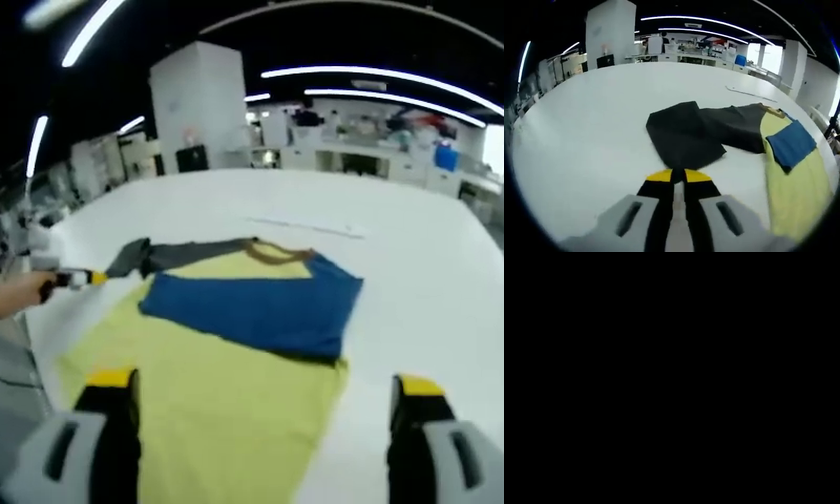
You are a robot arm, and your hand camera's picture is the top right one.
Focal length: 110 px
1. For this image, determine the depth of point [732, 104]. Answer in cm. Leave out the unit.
28.9
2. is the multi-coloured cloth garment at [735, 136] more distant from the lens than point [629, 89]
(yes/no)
No
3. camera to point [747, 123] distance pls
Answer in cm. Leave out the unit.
21.4
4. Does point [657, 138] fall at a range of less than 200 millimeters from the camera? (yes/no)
Yes
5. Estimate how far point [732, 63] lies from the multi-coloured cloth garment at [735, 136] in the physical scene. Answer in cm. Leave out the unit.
243.5
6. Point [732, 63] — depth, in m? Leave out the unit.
1.906
